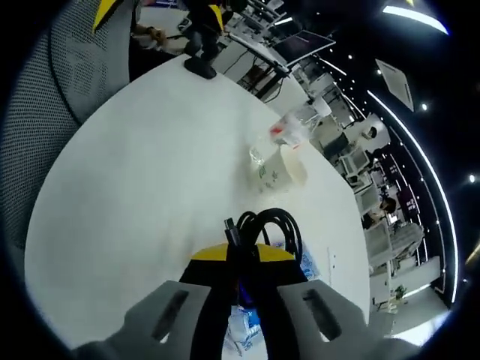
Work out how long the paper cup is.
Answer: 8.0 cm
